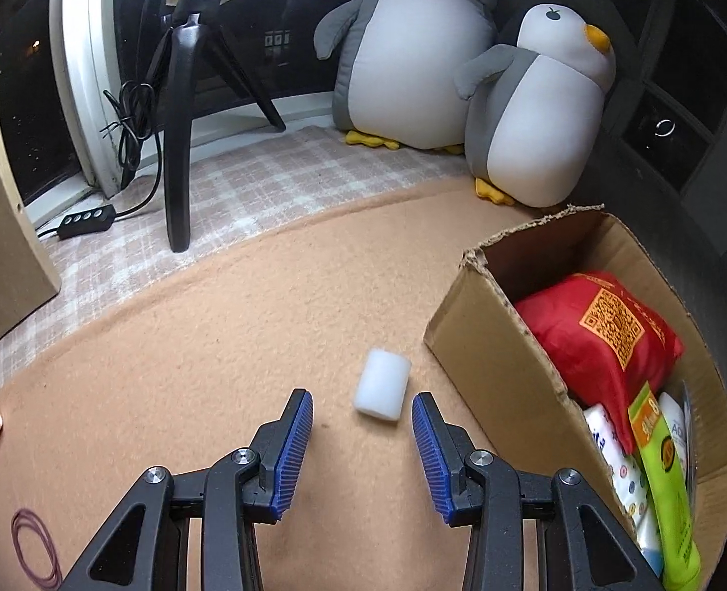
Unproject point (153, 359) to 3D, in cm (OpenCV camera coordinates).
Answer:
(-11.3, 3.2, 13.5)

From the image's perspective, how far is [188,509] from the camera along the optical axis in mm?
57

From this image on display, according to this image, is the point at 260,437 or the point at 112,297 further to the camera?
the point at 112,297

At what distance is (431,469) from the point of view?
83 mm

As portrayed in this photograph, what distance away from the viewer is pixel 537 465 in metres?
0.100

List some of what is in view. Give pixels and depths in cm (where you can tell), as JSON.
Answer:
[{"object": "white foam roll", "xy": [381, 384], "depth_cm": 13.4}, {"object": "red bag", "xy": [605, 326], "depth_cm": 11.9}, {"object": "green tube", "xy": [670, 496]}, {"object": "white patterned pack", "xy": [620, 456]}, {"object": "cardboard box", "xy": [485, 356], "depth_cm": 11.6}, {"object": "black tripod", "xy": [181, 127], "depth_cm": 15.4}]

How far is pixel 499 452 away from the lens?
0.417 feet

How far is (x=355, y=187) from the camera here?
0.807 feet

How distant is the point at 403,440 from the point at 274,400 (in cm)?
6.3

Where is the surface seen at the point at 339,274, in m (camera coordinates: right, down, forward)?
(-0.014, -0.013, 0.184)

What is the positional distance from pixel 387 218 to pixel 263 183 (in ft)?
0.358

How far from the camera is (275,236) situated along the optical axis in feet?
0.645

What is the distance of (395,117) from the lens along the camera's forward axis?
26.7 centimetres

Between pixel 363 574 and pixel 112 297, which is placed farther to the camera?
pixel 112 297

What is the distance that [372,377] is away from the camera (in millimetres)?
136

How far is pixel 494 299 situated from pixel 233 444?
0.412ft

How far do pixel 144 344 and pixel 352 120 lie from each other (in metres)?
0.278

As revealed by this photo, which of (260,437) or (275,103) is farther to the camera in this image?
(275,103)
